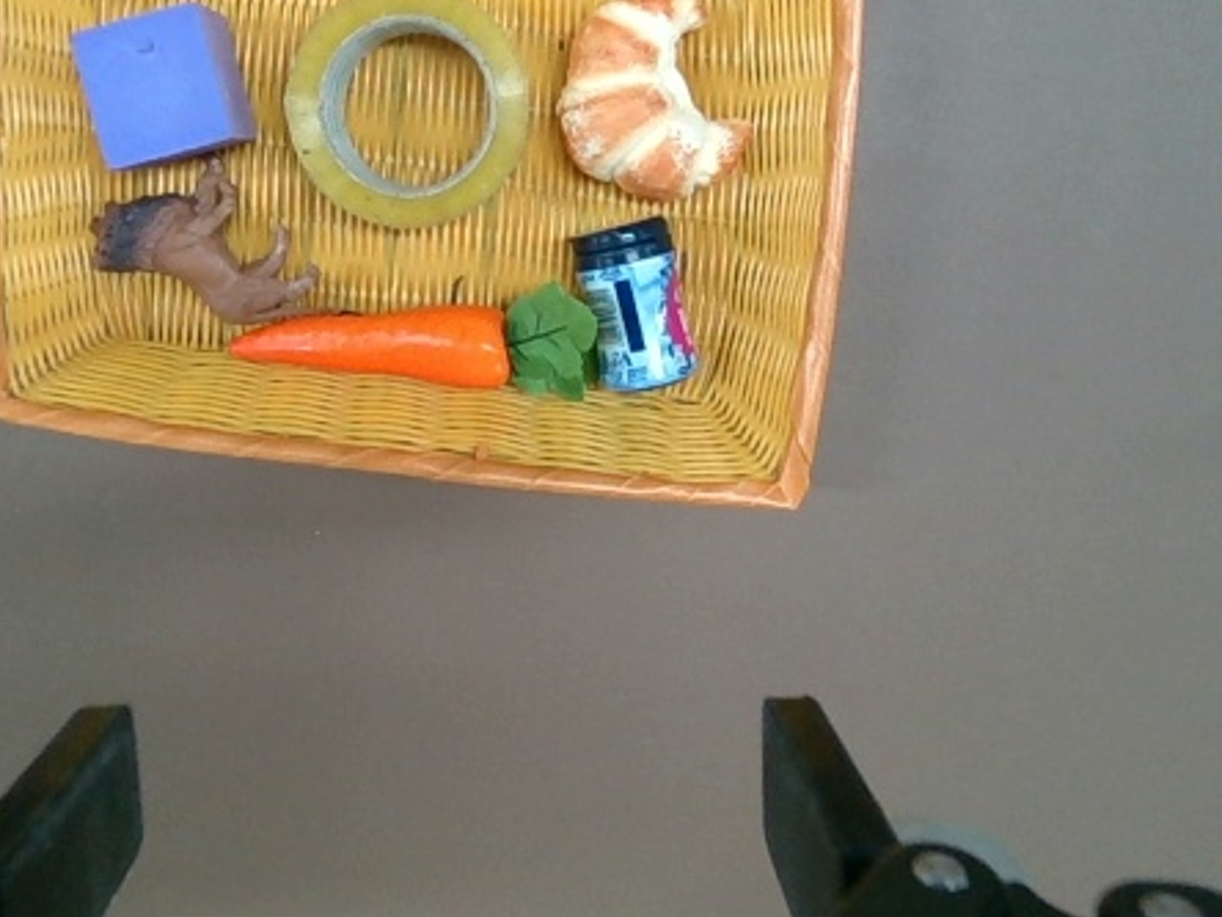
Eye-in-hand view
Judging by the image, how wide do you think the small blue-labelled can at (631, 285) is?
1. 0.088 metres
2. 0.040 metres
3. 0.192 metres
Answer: 2
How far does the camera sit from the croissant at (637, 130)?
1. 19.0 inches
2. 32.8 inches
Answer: 1
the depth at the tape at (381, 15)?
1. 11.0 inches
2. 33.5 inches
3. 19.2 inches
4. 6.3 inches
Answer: 3
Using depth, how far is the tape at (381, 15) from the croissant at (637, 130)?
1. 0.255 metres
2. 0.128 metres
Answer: 2
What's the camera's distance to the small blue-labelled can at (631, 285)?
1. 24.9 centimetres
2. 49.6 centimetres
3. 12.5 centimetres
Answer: 2
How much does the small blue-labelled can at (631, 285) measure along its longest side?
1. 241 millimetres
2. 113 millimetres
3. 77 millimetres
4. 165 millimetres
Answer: 3
